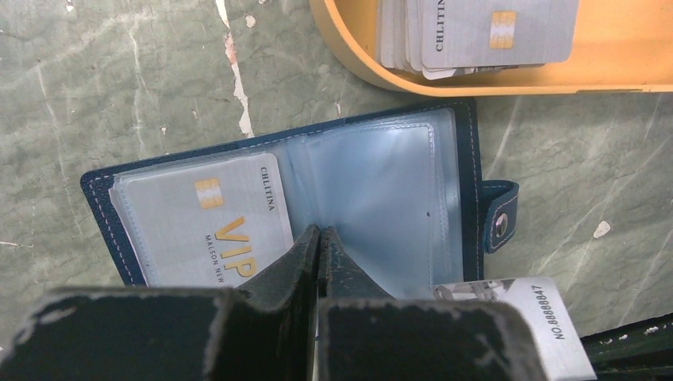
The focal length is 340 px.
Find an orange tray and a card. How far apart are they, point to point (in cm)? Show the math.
Orange tray: pixel (620, 61), depth: about 15.0 cm
Card: pixel (204, 210), depth: about 13.6 cm
Difference in the image plane: about 19.0 cm
Depth difference = 15.0 - 13.6 = 1.4 cm
Total distance = sqrt(difference in the image plane^2 + depth difference^2) = sqrt(19.0^2 + 1.4^2) = 19.1 cm
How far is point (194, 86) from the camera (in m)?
0.128
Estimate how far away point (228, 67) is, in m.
0.128
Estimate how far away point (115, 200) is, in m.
0.132
